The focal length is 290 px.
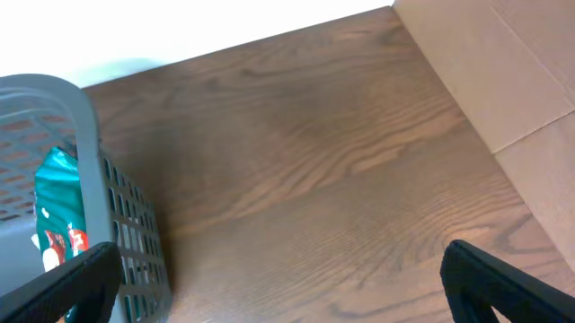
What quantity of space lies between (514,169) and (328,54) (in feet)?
1.389

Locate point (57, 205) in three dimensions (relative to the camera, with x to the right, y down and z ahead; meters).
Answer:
(-0.217, 0.043, 0.274)

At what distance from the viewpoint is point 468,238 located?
1.653 feet

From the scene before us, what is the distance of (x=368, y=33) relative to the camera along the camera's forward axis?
0.661 meters

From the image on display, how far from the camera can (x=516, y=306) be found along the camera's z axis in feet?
0.213

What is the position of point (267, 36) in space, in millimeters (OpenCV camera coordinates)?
(-39, -275, 644)

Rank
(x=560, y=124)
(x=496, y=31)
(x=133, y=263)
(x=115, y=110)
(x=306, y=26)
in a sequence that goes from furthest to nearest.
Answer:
(x=306, y=26)
(x=115, y=110)
(x=496, y=31)
(x=560, y=124)
(x=133, y=263)

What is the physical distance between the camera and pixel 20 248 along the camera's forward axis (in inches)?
17.40

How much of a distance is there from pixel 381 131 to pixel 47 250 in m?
0.542

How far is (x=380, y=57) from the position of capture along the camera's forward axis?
0.637 m

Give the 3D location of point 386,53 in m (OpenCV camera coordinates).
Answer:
(0.226, -0.237, 0.643)

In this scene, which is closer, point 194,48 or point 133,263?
point 133,263

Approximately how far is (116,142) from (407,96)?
58.2 centimetres

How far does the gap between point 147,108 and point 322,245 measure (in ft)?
1.384

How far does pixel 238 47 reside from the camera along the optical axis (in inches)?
24.87

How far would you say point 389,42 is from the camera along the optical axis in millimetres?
654

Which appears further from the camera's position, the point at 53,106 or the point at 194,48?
the point at 194,48

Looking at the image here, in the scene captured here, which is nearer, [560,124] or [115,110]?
[560,124]

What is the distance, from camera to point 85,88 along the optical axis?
0.581 metres

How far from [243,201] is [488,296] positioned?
45.6cm

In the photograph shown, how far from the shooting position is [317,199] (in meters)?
0.518

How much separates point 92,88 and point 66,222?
1.349ft

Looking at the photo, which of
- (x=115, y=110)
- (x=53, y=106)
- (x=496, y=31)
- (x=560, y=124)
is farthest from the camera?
(x=115, y=110)
